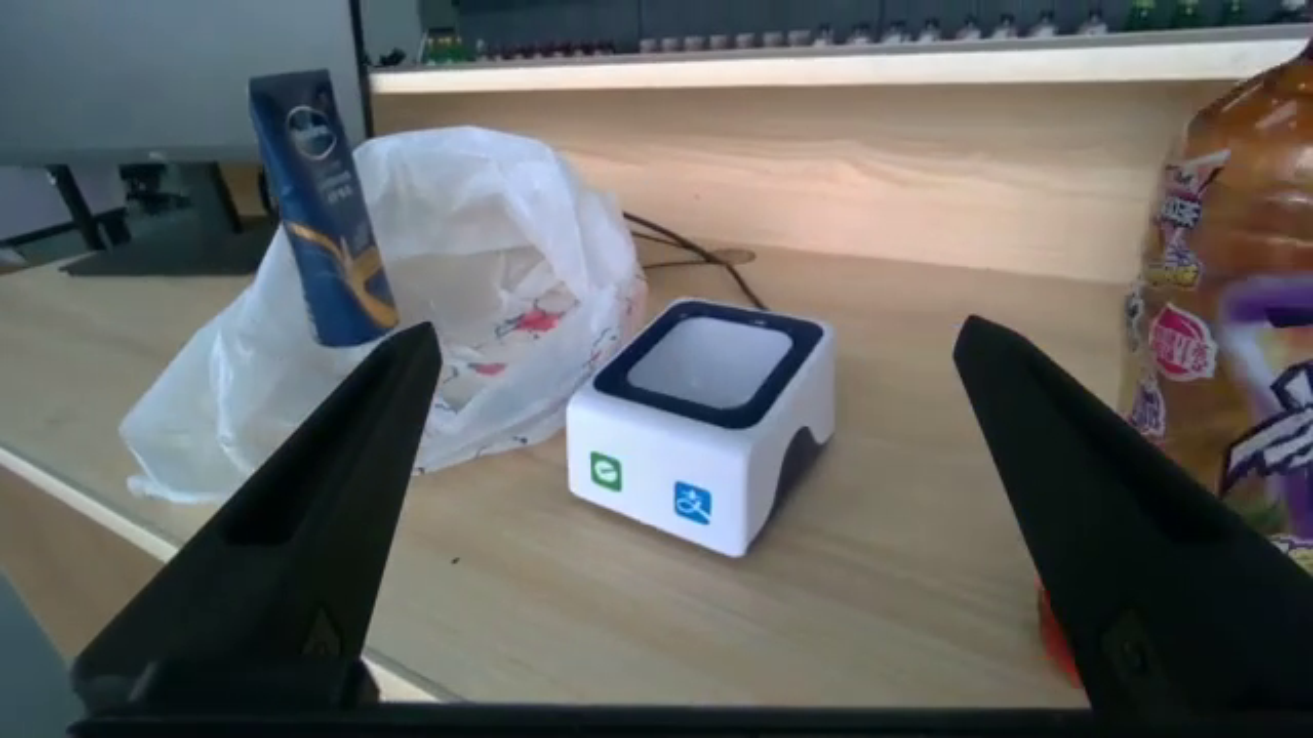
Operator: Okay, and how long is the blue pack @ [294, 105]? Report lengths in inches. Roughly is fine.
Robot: Looks like 7 inches.
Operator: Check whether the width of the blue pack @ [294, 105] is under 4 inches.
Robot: yep
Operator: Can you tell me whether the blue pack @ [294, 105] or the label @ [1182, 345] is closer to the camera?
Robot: The label is the nearer one.
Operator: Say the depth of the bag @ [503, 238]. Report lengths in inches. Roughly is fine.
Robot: Maybe 22 inches.
